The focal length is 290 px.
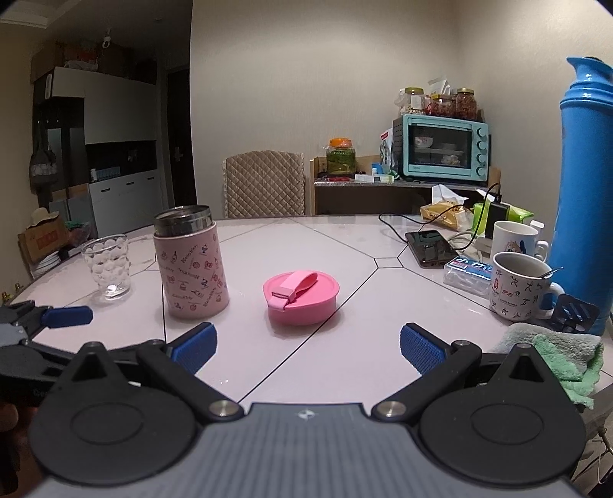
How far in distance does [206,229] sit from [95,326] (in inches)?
8.45

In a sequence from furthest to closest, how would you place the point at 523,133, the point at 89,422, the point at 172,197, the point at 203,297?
the point at 172,197, the point at 523,133, the point at 203,297, the point at 89,422

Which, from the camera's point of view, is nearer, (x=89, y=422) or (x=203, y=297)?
(x=89, y=422)

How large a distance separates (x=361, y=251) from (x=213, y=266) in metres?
0.29

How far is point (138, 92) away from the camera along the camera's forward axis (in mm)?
2265

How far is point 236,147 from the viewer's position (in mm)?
1487

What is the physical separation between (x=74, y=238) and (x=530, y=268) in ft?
8.58

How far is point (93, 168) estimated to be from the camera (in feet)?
6.69

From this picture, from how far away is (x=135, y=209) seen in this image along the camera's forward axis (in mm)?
2497

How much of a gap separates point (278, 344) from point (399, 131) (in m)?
1.22

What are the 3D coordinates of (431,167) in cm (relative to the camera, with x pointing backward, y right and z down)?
(-116.6, 56.4, -41.3)

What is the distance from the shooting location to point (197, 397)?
0.06 meters

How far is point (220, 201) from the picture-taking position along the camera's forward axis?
1611 mm

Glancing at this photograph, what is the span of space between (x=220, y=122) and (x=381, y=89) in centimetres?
90.7

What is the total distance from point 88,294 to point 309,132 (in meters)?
1.33

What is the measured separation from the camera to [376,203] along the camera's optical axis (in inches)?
55.68

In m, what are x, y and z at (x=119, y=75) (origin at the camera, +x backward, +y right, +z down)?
(-1.891, -1.836, -1.791)

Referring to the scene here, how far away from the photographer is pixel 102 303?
0.36 metres

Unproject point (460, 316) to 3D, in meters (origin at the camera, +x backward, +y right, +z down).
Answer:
(-0.306, 0.186, 0.070)

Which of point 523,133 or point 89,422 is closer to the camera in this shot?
point 89,422

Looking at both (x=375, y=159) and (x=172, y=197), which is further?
(x=172, y=197)

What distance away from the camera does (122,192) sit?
2.27m

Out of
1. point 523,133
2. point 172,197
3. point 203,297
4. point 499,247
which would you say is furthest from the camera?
point 172,197
